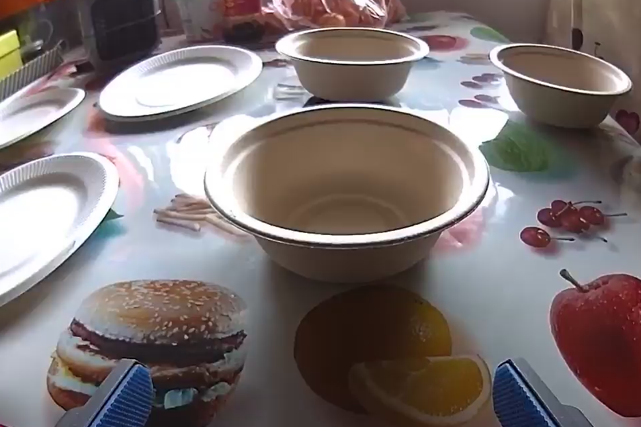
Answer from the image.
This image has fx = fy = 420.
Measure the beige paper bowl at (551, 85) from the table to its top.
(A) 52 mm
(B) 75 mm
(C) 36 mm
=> (A)
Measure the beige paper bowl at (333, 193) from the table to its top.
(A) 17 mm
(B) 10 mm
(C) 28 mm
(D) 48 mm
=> (D)
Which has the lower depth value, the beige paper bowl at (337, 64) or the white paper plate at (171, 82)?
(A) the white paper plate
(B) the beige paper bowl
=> (B)
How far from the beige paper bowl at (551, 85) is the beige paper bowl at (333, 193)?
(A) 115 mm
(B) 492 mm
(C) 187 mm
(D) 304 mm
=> (C)
